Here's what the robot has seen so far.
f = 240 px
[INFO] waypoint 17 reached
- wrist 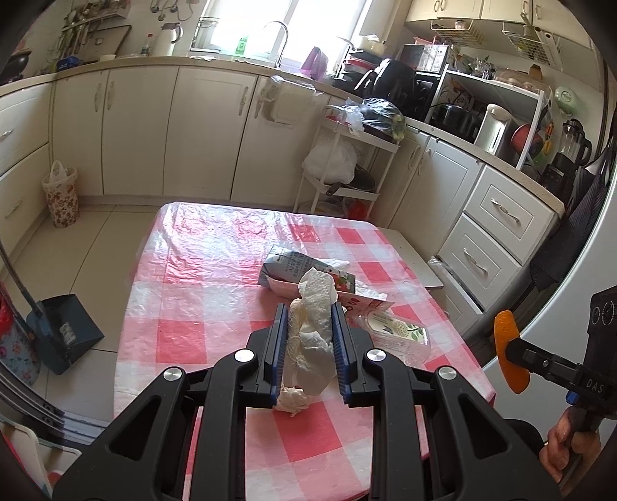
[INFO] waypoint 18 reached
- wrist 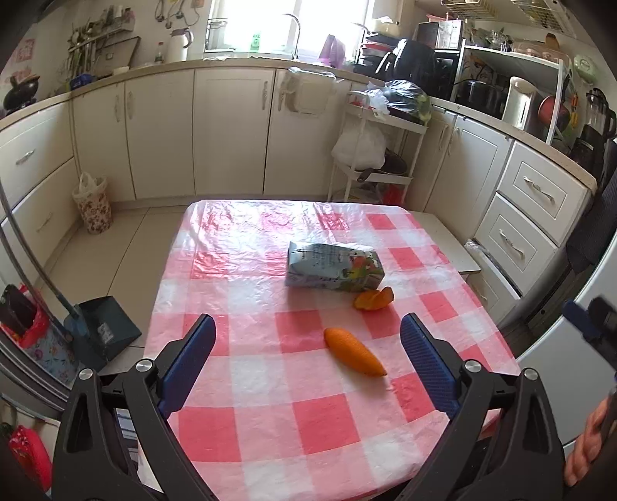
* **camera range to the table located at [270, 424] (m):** 0.173
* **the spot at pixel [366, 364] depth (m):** 0.219
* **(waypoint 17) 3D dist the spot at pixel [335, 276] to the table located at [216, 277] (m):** 0.162
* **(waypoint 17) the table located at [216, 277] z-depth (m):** 0.311
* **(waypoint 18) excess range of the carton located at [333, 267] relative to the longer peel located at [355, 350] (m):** 0.066
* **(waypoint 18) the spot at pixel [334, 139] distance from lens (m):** 1.069
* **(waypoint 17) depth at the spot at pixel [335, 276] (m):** 0.301
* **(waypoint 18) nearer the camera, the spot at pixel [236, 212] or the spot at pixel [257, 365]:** spot at pixel [257, 365]
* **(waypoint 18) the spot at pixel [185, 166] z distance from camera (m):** 1.019
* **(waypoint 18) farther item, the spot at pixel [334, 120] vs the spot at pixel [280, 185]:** spot at pixel [280, 185]
